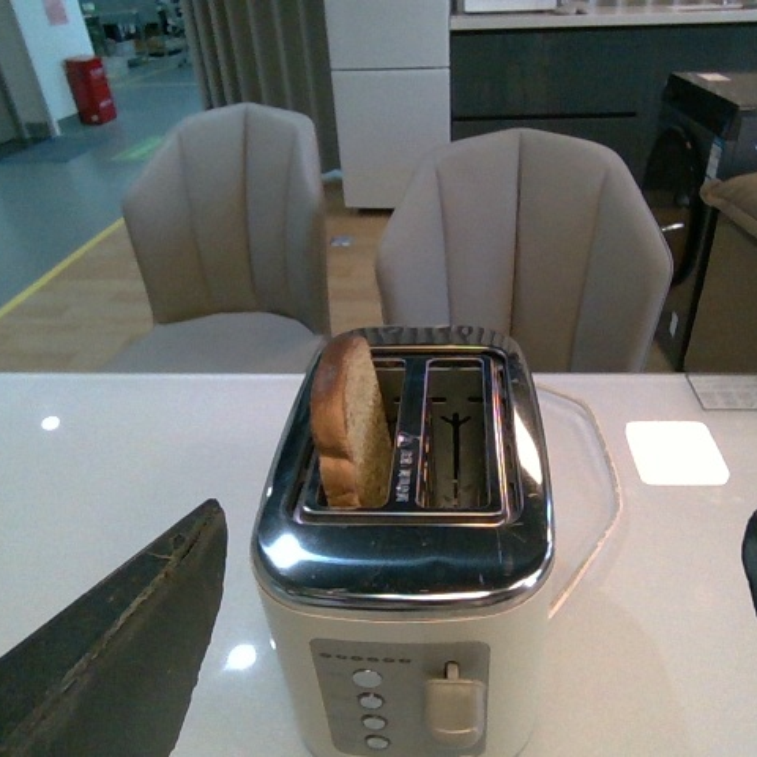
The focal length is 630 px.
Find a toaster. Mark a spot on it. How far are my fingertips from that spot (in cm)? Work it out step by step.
Where the fingertips would meet: at (481, 526), depth ~ 10.0 cm
Toaster: at (406, 606), depth ~ 27.1 cm
Ahead = object depth - fingertip depth = 27.1 - 10.0 = 17.1 cm
Right of the fingertips ~ -1.9 cm
Down from the fingertips ~ 7.3 cm
Distance = sqrt(ahead**2 + right**2 + down**2) = sqrt(17.1**2 + (-1.9)**2 + 7.3**2) = 18.7 cm
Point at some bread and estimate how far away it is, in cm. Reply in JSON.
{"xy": [346, 402], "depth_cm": 33.1}
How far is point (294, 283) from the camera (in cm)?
142.8
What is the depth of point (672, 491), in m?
0.59
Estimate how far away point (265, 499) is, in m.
0.33
